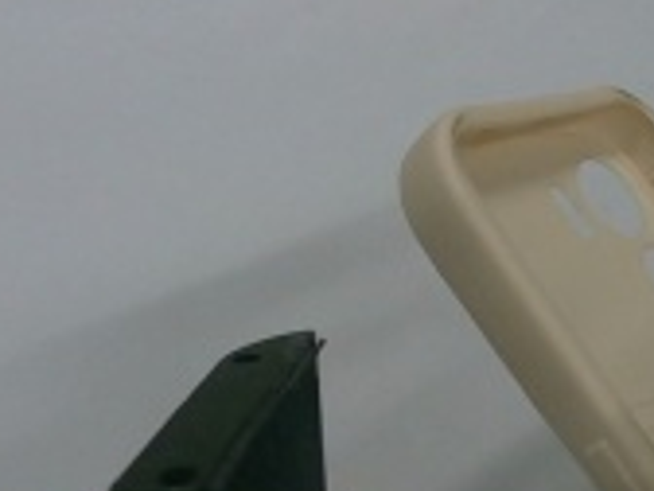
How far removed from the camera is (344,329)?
9.57 inches

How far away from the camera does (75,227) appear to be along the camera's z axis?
0.849ft

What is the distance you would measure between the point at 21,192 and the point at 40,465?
8.8cm

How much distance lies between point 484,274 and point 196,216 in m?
0.159

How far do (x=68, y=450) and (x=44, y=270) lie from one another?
56 mm

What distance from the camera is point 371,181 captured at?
283 mm

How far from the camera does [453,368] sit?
23.7cm

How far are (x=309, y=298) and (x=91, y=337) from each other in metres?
0.058

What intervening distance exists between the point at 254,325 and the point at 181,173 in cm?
6.1

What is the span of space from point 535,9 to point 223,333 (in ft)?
0.677

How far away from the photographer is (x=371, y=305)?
0.818 feet

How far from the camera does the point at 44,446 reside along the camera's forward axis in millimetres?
214

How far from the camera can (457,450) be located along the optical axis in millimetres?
221

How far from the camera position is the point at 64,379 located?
0.226 m

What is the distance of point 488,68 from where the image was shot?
32.8 centimetres

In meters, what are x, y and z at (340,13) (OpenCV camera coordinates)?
(0.007, -0.088, 0.340)

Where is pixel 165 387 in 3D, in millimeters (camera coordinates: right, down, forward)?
(-40, 37, 226)

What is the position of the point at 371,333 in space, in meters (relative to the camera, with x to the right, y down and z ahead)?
(0.013, 0.025, 0.243)
